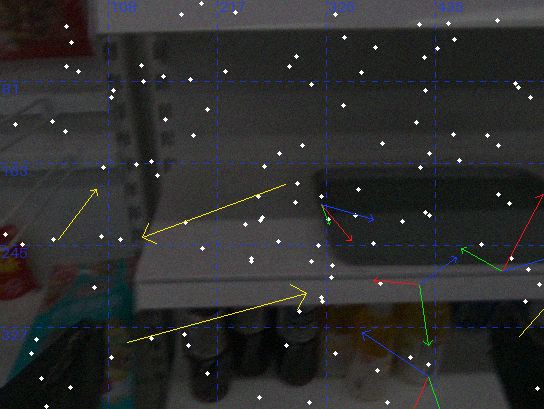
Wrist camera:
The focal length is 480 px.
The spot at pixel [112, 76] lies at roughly 76.4 centimetres from the camera.
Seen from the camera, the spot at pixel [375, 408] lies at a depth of 73.5 centimetres.
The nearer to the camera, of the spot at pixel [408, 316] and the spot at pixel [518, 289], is the spot at pixel [518, 289].
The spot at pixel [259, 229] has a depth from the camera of 63.7 centimetres.
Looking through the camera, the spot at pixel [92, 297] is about 80.9 centimetres away.
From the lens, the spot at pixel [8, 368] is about 72.2 centimetres away.
